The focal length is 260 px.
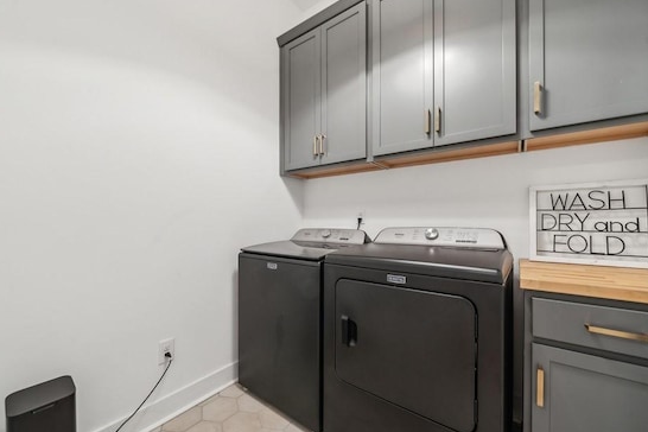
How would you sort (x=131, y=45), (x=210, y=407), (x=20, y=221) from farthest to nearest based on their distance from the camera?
(x=210, y=407)
(x=131, y=45)
(x=20, y=221)

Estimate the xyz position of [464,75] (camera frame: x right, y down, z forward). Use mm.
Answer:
(680, -691, 1325)

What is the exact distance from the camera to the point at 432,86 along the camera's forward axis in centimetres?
141

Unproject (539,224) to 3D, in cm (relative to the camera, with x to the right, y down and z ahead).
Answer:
(109, 4, 141)

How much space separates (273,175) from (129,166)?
98 cm

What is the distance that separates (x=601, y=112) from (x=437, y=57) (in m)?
0.71

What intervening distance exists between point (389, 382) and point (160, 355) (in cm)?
119

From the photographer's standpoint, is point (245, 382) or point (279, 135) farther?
point (279, 135)

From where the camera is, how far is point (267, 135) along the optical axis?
200cm

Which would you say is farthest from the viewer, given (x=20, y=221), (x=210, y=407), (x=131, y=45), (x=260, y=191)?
(x=260, y=191)

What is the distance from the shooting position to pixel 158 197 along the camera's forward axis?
137 centimetres

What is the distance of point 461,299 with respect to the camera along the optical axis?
3.29 ft

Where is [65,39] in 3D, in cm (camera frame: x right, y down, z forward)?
(-111, -76, 104)

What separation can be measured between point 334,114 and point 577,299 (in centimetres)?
151

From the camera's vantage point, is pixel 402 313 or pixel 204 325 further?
pixel 204 325

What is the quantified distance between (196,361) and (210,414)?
0.29 m

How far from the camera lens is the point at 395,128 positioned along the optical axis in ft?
5.04

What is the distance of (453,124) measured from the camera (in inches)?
53.8

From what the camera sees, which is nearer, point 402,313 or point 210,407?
point 402,313

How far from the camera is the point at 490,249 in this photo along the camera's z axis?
1435 mm

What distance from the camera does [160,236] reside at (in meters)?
1.38

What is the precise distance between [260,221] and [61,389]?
1.28 meters

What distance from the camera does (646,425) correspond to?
0.85 m
